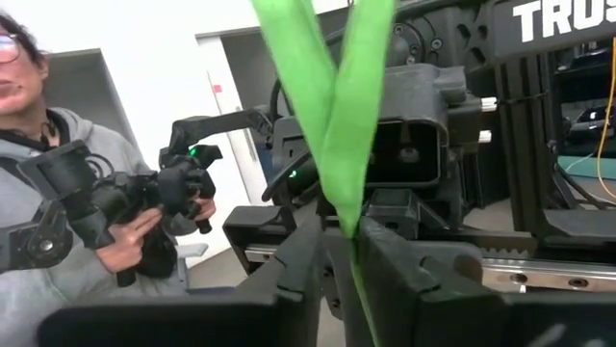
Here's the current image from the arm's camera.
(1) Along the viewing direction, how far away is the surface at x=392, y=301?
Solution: 7.3 cm
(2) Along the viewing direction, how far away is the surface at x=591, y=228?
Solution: 11.2 cm
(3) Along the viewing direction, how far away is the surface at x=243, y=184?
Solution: 320.2 cm
